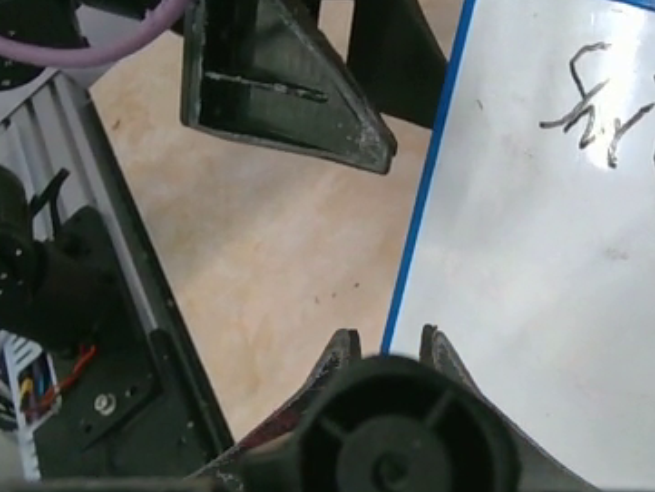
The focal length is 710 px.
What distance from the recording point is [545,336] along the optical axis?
0.271 meters

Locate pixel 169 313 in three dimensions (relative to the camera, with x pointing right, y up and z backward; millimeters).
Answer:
(-107, -46, -508)

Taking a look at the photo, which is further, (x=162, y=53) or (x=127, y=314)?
(x=162, y=53)

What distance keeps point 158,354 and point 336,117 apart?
26.3 centimetres

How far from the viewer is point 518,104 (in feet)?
0.878

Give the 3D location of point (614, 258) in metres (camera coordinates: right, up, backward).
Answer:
(0.101, -0.005, -0.242)

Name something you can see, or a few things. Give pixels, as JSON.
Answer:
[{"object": "black marker", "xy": [407, 472]}]

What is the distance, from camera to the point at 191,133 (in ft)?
1.898

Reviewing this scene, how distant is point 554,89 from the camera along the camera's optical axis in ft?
0.827

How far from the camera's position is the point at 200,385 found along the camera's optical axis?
46.2 centimetres

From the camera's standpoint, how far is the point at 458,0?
486mm

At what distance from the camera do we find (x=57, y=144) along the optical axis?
674 millimetres

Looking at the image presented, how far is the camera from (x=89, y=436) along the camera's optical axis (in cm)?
47.7

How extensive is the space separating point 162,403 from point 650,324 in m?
0.320

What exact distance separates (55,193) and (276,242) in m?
0.243

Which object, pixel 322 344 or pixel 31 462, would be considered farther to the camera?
pixel 31 462

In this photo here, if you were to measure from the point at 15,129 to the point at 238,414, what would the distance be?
44.3 cm
